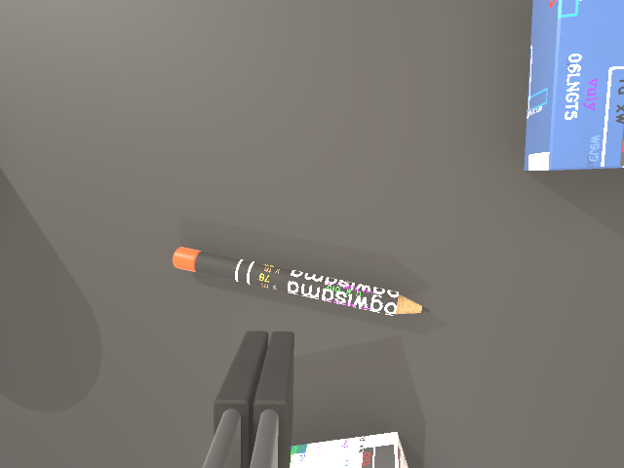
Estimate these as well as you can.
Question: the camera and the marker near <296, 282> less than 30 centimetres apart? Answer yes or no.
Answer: Yes.

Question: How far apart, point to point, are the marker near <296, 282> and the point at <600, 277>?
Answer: 14.2 centimetres.

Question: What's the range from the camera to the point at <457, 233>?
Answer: 18.3 centimetres.

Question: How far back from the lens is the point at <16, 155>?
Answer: 22.8 centimetres.

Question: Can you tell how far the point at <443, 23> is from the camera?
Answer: 17.0 centimetres.

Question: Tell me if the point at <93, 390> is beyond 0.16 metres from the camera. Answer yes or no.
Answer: Yes.

